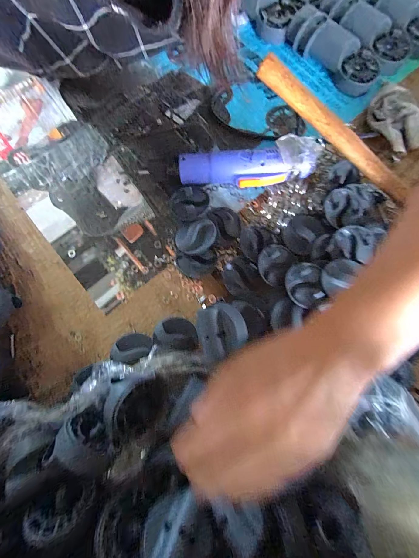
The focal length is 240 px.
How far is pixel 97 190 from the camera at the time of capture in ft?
1.205

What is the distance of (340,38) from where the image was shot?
38.1cm

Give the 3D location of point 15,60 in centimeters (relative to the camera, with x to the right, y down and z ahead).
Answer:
(-15.6, -17.6, 19.7)

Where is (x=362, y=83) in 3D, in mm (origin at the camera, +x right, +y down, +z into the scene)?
(243, -311, 388)

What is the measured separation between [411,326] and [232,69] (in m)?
0.474

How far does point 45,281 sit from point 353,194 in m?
0.446

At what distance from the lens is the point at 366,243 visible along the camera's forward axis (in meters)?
0.318

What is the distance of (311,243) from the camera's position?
1.081 ft

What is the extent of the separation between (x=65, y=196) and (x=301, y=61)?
0.443 m

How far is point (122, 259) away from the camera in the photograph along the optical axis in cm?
34.7

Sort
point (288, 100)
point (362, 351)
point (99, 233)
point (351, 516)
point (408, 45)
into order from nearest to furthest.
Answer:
point (362, 351)
point (351, 516)
point (288, 100)
point (99, 233)
point (408, 45)

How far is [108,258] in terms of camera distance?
346 millimetres

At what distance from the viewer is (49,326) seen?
332 millimetres

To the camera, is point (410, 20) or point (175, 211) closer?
point (175, 211)

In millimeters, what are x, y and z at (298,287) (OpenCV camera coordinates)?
(110, 10, 305)

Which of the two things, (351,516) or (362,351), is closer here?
(362,351)

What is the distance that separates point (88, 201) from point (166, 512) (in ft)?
1.278

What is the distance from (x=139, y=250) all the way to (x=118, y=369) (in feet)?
0.526

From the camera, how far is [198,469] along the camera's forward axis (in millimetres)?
148

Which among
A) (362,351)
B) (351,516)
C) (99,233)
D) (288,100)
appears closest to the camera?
(362,351)

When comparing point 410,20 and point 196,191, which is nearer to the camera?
point 196,191

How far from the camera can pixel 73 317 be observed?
0.334 m

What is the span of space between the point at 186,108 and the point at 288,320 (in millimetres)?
368
